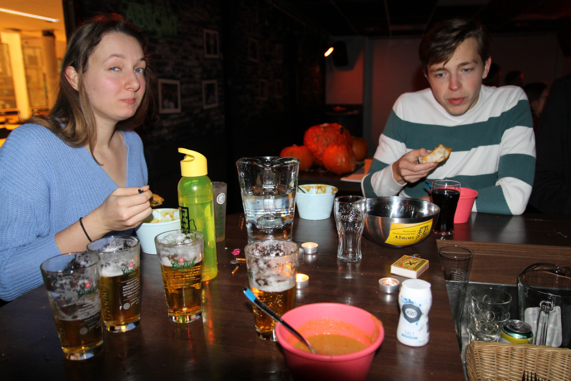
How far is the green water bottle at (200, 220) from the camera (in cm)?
104.8
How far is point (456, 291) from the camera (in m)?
1.28
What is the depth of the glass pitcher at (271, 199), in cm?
135.0
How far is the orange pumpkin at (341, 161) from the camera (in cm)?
313.9
